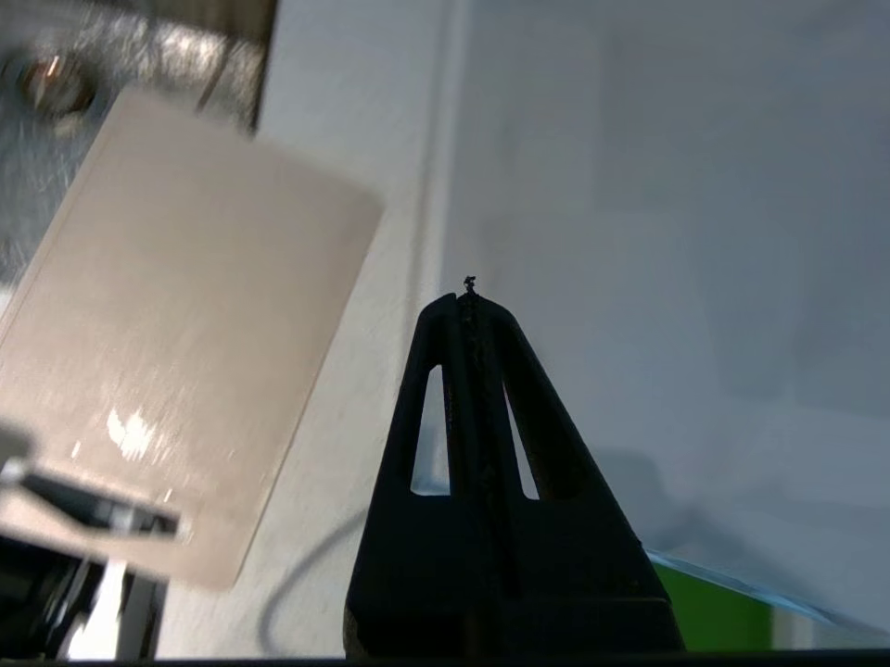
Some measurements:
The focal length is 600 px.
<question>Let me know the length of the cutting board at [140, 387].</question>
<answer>From one end to the other, the cutting board at [140, 387] is roughly 37.9 cm.</answer>
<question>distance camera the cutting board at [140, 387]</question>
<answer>Measured from the camera, the cutting board at [140, 387] is 49.8 cm away.</answer>
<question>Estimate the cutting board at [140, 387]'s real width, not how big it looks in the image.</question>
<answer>The cutting board at [140, 387] has a width of 25.3 cm.</answer>
